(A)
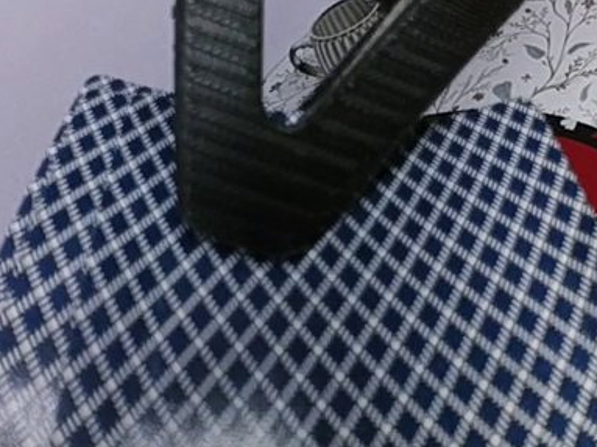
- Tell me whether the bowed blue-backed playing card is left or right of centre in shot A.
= right
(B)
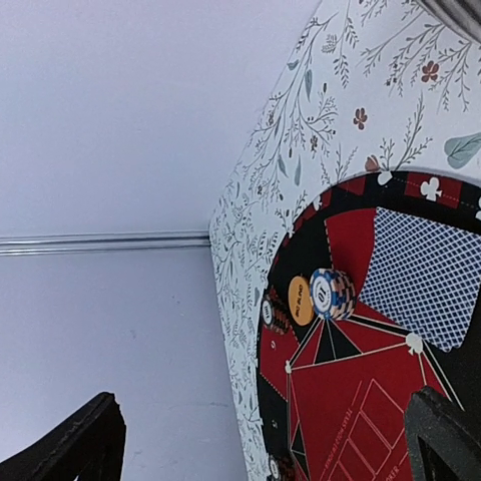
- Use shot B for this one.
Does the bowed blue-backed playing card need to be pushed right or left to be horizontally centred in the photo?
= left
